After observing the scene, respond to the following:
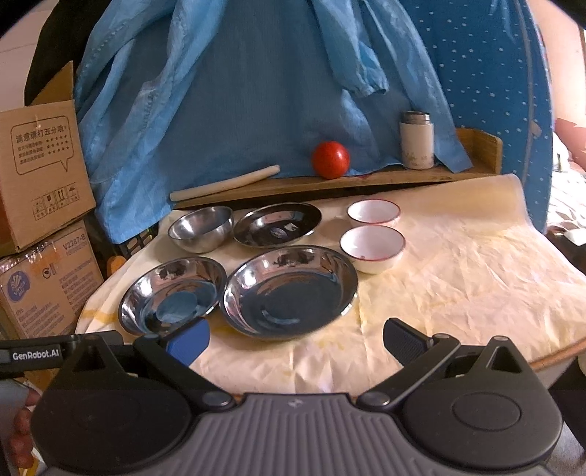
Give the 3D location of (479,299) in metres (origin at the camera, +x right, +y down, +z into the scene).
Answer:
(0.217, 0.053, 0.268)

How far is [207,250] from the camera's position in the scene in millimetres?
451

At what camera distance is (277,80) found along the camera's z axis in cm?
43.7

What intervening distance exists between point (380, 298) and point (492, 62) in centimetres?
54.5

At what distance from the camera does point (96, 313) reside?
1.011 ft

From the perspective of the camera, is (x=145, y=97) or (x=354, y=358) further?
(x=145, y=97)

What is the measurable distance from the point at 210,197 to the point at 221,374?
0.381 m

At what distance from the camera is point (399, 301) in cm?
29.8

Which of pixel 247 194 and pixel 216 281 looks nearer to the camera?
pixel 216 281

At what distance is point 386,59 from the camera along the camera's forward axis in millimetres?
387

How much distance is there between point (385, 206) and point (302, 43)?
1.068 ft

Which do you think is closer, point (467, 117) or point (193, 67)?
point (193, 67)

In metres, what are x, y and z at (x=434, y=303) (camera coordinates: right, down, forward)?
(0.159, 0.057, 0.282)

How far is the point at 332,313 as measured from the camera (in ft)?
0.934

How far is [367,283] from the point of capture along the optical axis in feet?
1.096

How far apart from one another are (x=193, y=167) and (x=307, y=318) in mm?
411

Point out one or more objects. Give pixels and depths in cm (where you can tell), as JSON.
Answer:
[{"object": "pale rolling pin", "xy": [225, 186], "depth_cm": 52.1}, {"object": "white flask", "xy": [416, 141], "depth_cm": 43.5}, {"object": "large plate", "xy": [289, 290], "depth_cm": 33.4}, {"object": "deep steel bowl", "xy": [200, 227]}, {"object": "cream-papered table", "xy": [457, 264], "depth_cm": 32.7}, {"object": "red tomato", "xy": [330, 160], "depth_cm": 45.8}]

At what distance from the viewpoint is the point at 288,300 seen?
0.322m
